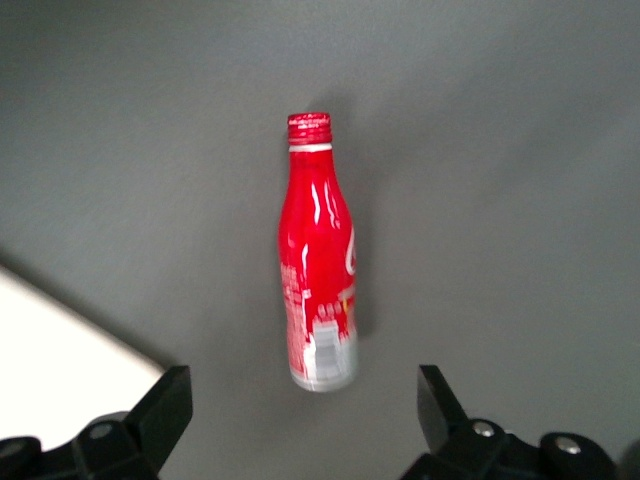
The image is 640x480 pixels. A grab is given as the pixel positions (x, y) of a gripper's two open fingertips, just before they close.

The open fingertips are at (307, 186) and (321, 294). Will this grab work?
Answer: No

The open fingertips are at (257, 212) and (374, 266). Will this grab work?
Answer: Yes

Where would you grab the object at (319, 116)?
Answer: [[262, 255], [367, 248]]

